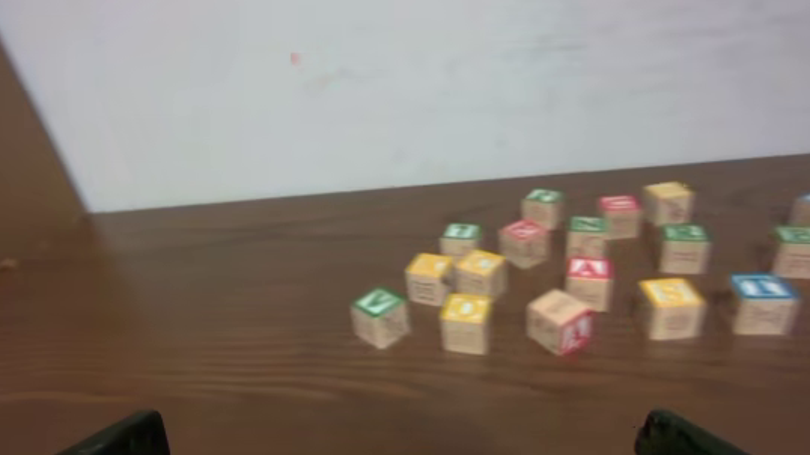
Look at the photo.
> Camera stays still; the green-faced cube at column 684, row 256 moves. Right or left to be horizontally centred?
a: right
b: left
b: left
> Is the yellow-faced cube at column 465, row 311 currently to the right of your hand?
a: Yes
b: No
a: Yes
